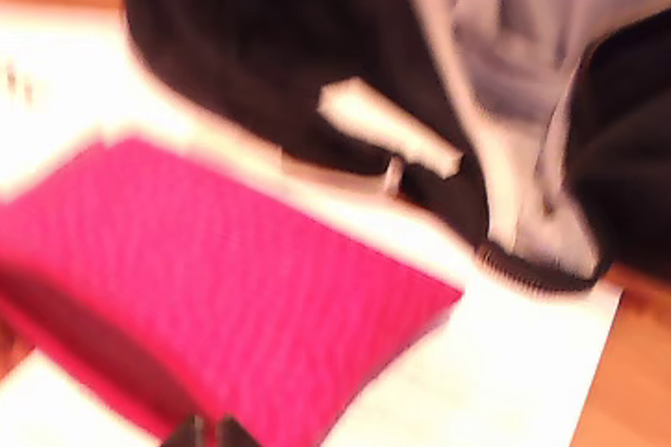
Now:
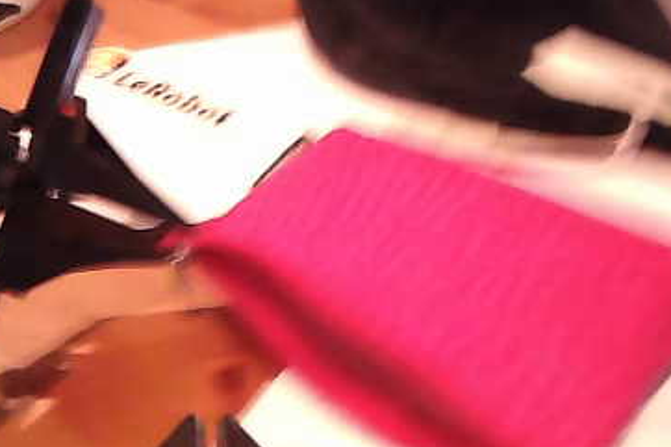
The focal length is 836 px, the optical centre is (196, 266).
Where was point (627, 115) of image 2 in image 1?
[391, 158]
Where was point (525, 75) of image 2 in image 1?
[315, 110]
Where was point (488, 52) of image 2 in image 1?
[285, 82]
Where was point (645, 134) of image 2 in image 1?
[400, 181]
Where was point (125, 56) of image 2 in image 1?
out of view
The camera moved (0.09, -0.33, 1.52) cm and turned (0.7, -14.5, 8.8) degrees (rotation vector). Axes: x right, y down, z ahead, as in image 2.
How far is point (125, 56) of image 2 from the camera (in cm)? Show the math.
Match in image 1: out of view, so can't triangulate
Estimated depth ≈ 61.3 cm
